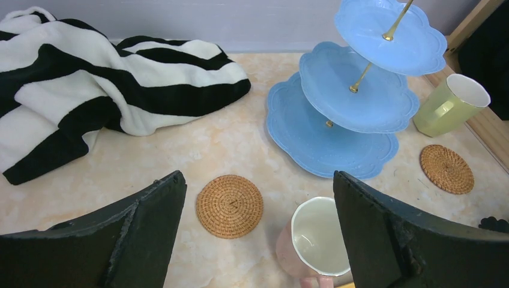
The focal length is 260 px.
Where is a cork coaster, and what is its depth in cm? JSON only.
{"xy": [230, 200], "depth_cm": 39.0}
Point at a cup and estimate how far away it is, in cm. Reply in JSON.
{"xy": [458, 98], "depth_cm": 45.1}
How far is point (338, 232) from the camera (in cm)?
31.1
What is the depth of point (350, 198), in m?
0.121
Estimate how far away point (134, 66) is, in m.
0.411
